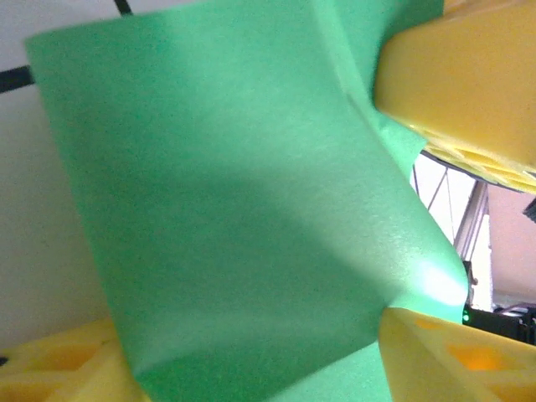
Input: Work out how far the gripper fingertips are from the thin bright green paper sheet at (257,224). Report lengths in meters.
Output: Around 0.036 m, I'd say.
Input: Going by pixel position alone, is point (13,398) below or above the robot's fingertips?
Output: Point (13,398) appears below the robot's fingertips in the photo.
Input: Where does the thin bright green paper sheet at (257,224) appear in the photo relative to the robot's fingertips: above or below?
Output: In the photo, the thin bright green paper sheet at (257,224) is above the robot's fingertips.
